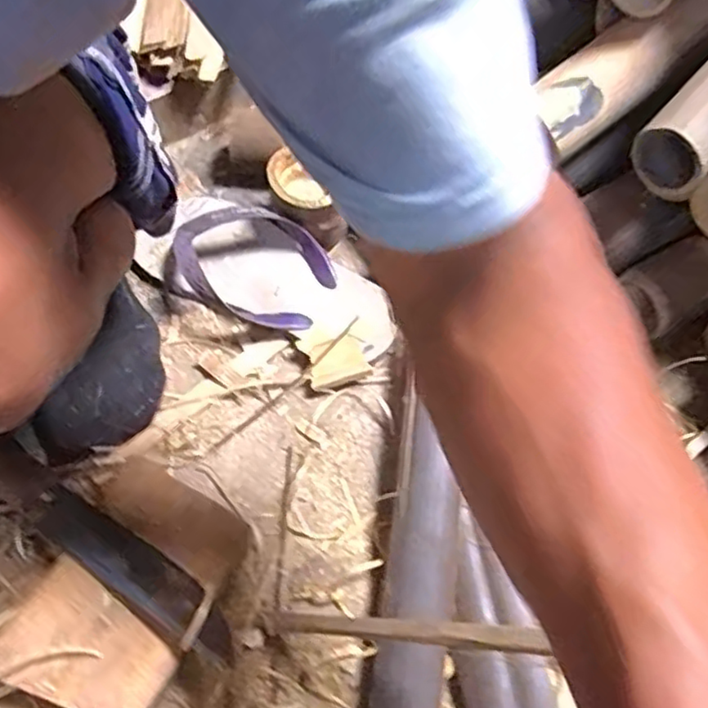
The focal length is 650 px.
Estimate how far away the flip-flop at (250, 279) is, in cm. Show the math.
Endpoints: (138, 236), (388, 350)
True span ≈ 24.7 cm
Span in pixels = √((388 - 138)² + (350 - 236)²) = 275 px
Distance from the camera = focal length × true span / span in pixels = 650 × 24.7 / 275 = 58.4 cm
